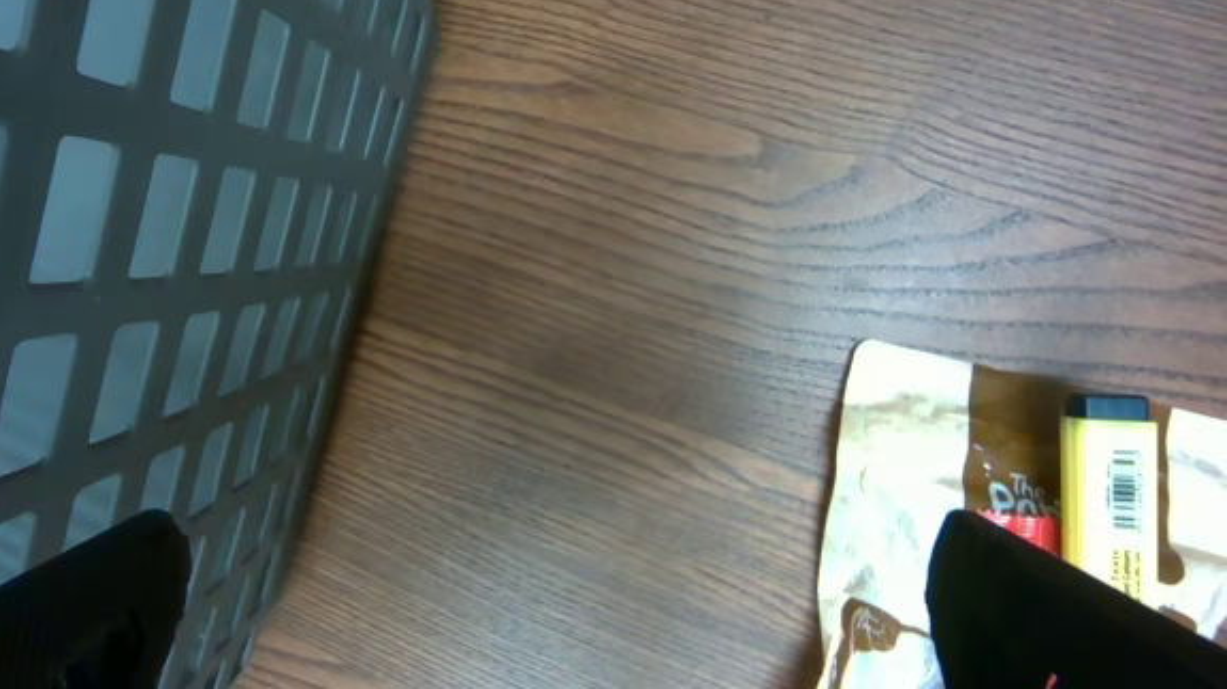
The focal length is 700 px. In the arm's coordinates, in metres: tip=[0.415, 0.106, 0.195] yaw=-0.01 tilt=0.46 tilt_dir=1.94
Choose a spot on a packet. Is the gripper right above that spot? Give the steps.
Packet: pixel (950, 429)
Going straight down, the gripper lands at: (630, 373)
Gap right in the picture ≈ 0.120 m
Gap up in the picture ≈ -0.017 m
Picture right, in the arm's axes = (cos(yaw), sin(yaw)) = (cos(-0.01), sin(-0.01)) = (1.000, -0.010)
Picture up, in the arm's axes = (-sin(yaw), cos(yaw)) = (0.010, 1.000)
Move = gap right * picture right + gap up * picture up = 0.120 * (1.000, -0.010) + (-0.017) * (0.010, 1.000) = (0.120, -0.018) m
New position = tip + move = (0.415, 0.106) + (0.120, -0.018) = (0.535, 0.088) m
Length of the move = sqrt(0.120^2 + (-0.018)^2) = 0.121 m
Lined up (within 0.02 m)? 0.121 >= 0.02, so no
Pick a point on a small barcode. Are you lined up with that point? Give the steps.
Small barcode: pixel (1125, 466)
Going straight down, the gripper lands at: (630, 373)
Gap right in the picture ≈ 0.161 m
Gap up in the picture ≈ -0.020 m
Picture right, in the arm's axes = (cos(yaw), sin(yaw)) = (cos(-0.01), sin(-0.01)) = (1.000, -0.010)
Picture up, in the arm's axes = (-sin(yaw), cos(yaw)) = (0.010, 1.000)
Move = gap right * picture right + gap up * picture up = 0.161 * (1.000, -0.010) + (-0.020) * (0.010, 1.000) = (0.161, -0.022) m
New position = tip + move = (0.415, 0.106) + (0.161, -0.022) = (0.576, 0.084) m
Length of the move = sqrt(0.161^2 + (-0.022)^2) = 0.162 m
Lined up (within 0.02 m)? 0.162 >= 0.02, so no
